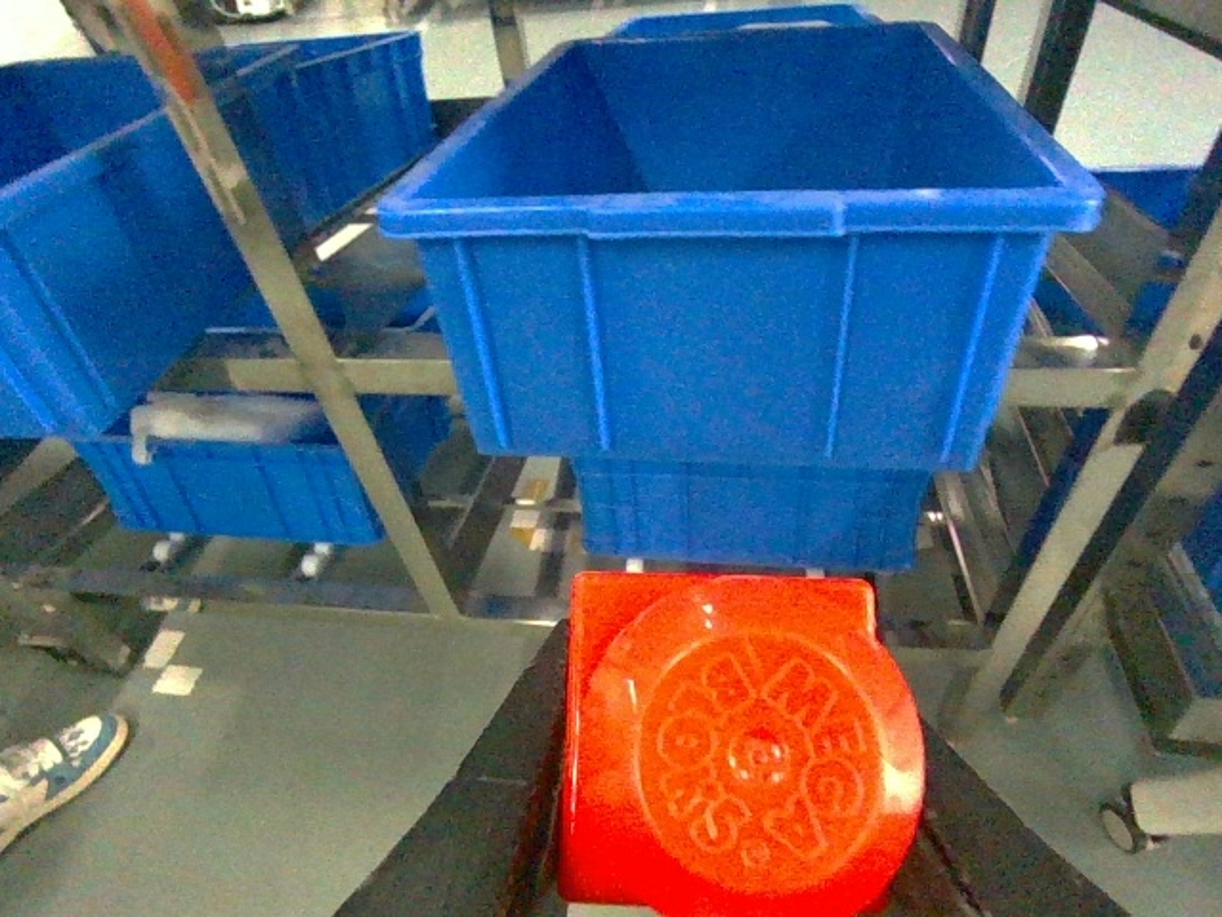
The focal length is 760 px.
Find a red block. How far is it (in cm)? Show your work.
Location: (736, 736)
Opposite edges: (567, 742), (924, 750)
Span in pixels = √((924 - 567)² + (750 - 742)²) = 357 px
Actual span ≈ 3.2 cm
Distance = focal length · actual span / span in pixels = 760 · 3.2 / 357 = 6.8 cm
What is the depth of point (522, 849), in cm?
6.6
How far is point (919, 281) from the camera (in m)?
0.373
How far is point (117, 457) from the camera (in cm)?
100.1
